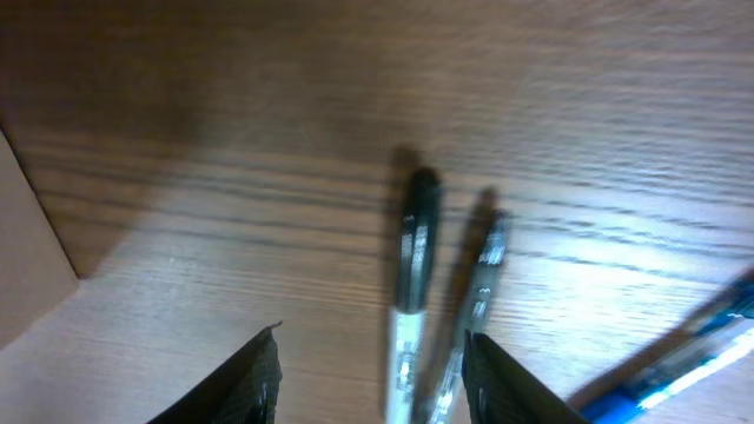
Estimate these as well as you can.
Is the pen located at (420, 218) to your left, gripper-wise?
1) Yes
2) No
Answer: 2)
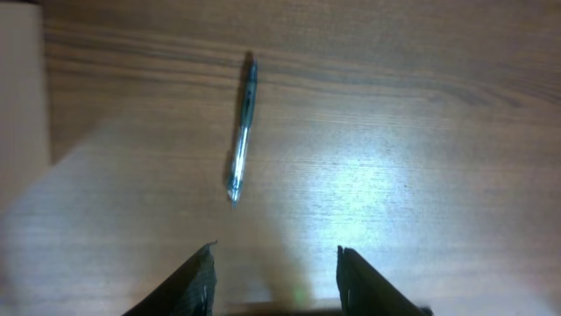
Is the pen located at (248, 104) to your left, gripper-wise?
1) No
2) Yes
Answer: 2)
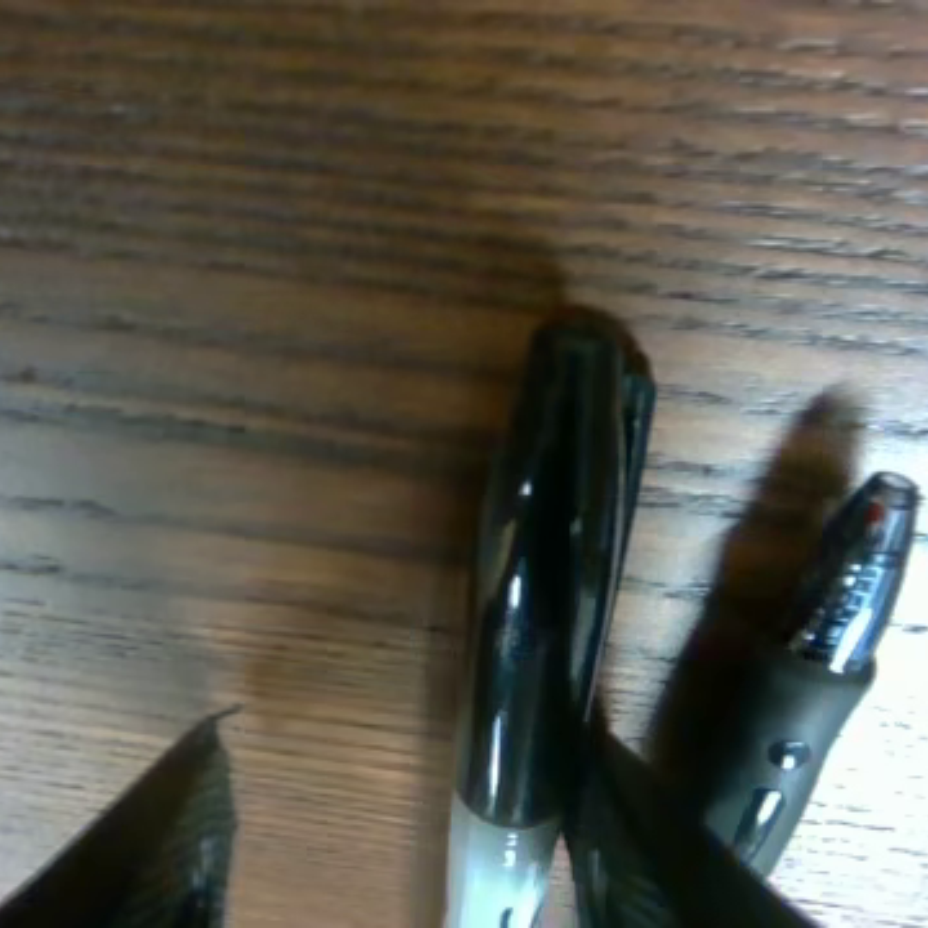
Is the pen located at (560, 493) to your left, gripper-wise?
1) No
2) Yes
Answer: 1)
